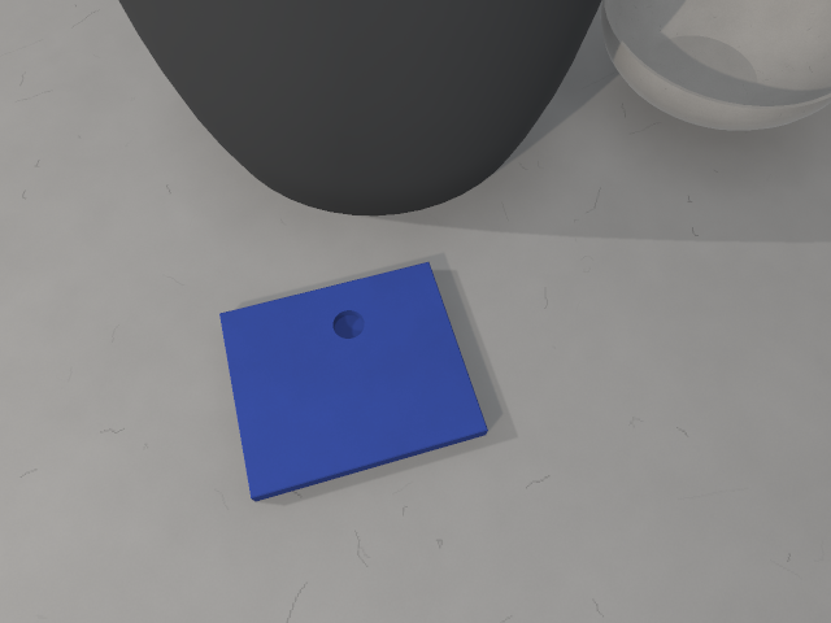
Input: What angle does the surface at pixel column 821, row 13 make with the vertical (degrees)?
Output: 25
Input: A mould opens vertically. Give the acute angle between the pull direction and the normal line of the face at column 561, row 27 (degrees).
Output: 87
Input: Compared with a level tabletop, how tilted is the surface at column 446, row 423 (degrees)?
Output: 0
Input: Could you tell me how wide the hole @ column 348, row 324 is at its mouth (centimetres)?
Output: 1.4
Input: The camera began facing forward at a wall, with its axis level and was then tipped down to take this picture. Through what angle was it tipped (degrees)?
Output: 64
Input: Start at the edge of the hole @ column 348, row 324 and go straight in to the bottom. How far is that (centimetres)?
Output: 0.5
